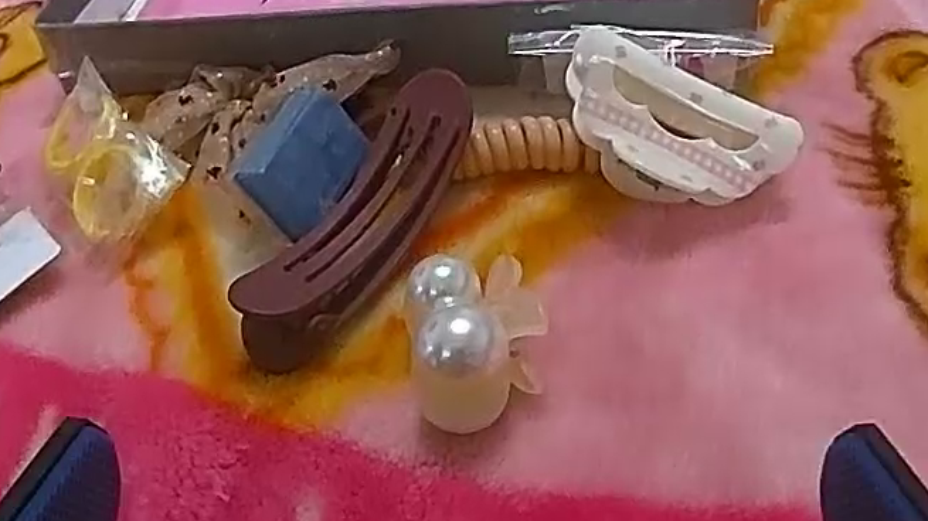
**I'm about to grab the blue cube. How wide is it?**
4.4cm

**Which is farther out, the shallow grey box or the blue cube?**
The shallow grey box

